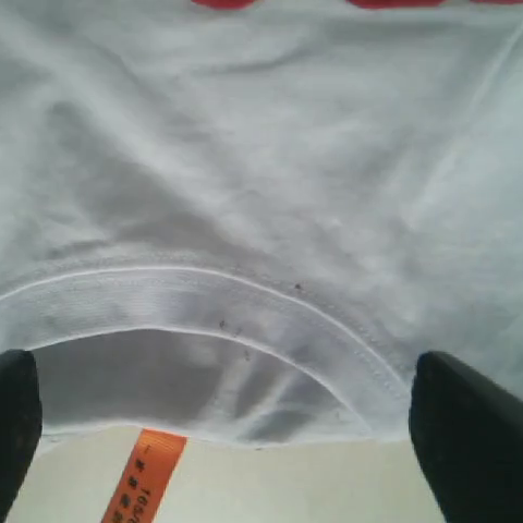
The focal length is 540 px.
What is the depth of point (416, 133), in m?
0.164
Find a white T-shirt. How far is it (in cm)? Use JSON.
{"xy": [227, 215], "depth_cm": 16.8}
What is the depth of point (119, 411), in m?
0.171
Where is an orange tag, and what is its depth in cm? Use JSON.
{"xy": [156, 452], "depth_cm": 17.2}
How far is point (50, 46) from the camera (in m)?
0.162
